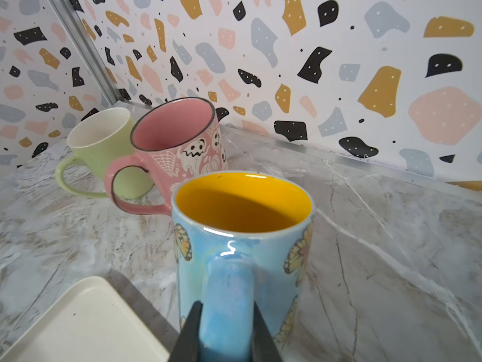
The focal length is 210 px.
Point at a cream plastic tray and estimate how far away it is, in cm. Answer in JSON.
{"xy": [90, 340], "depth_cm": 20.7}
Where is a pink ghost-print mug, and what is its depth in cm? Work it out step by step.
Location: (179, 147)
Opposite edges: (112, 201), (216, 117)
Span in the image = sqrt((216 - 112)^2 + (201 - 117)^2) = 134 px
Physical span: about 12.2 cm
Distance = focal length * physical span / span in the image = 210 * 12.2 / 134 = 19.1 cm
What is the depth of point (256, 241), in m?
0.091
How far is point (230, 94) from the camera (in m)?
0.384
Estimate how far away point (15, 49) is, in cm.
46.0
